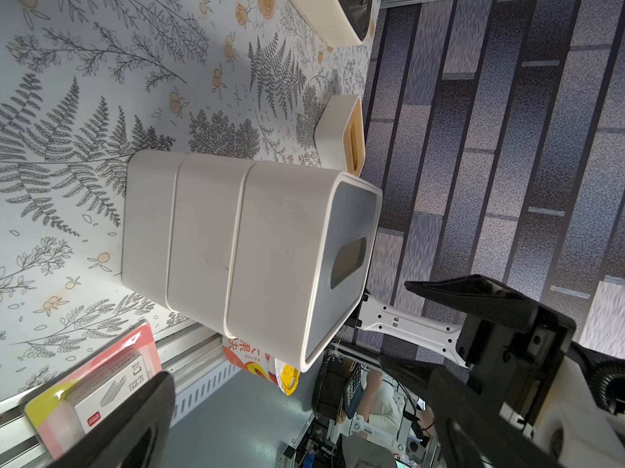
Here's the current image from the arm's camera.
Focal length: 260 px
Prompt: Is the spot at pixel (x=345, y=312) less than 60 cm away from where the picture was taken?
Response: yes

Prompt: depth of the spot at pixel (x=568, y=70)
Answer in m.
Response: 0.652 m

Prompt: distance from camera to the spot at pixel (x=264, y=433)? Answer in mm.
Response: 582 mm

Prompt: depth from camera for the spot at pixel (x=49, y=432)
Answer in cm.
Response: 19.0 cm

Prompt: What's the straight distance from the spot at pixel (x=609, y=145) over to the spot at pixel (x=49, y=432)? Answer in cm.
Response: 102.7 cm

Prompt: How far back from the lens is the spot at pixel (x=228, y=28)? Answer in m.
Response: 0.277 m

